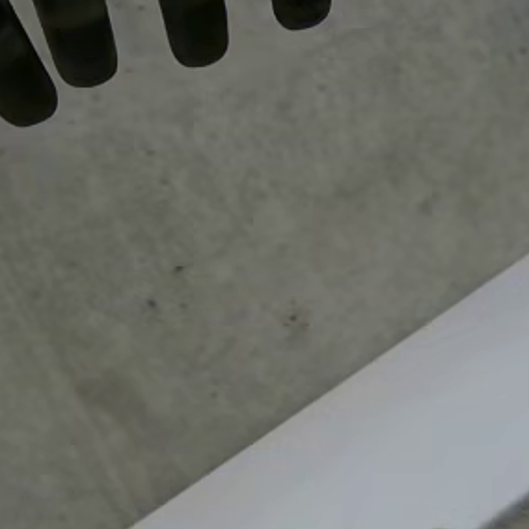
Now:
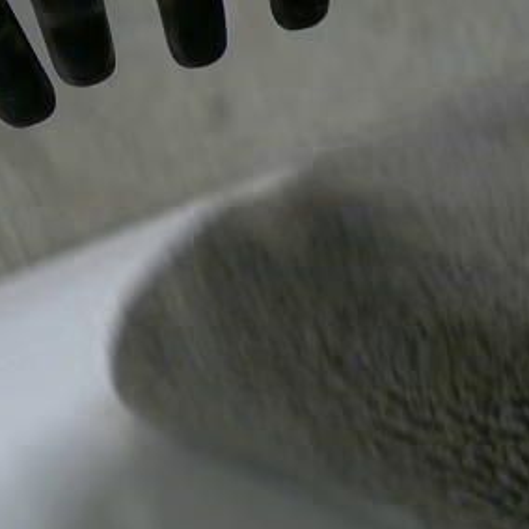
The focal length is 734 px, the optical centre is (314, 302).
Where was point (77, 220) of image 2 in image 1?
[179, 462]
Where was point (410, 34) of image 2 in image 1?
[459, 215]
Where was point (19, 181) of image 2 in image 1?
[121, 436]
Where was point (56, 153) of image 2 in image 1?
[152, 402]
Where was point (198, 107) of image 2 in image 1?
[276, 328]
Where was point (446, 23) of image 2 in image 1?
[489, 197]
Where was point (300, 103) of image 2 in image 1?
[369, 302]
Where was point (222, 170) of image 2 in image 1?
[307, 383]
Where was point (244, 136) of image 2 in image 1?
[323, 346]
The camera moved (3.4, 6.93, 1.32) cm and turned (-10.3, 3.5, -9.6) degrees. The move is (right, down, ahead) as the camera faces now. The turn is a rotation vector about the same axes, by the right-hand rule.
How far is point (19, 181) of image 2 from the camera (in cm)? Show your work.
Match in image 1: (121, 436)
Lens distortion: small
Without the rotation = (121, 436) rotated by (10.3, -3.5, 9.6) degrees = (66, 267)
Parallax in y = 267 - 181 = 86 px
Pixels from centre = 267 - 302 = -35 px
Depth = (focal length × move down - pixels from centre × move ahead) / parallax = (734 × 6.93 - (-35) × 1.32) / 86 = (5086.62 - (-46.2)) / 86 = 5132.82 / 86 = 59.7 cm
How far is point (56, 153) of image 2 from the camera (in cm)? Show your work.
Match in image 1: (152, 402)
Lens distortion: small
Without the rotation = (152, 402) rotated by (10.3, -3.5, 9.6) degrees = (102, 238)
Parallax in y = 238 - 153 = 85 px
Pixels from centre = 238 - 302 = -64 px
Depth = (focal length × move down - pixels from centre × move ahead) / parallax = (734 × 6.93 - (-64) × 1.32) / 85 = (5086.62 - (-84.48)) / 85 = 5171.1 / 85 = 60.8 cm
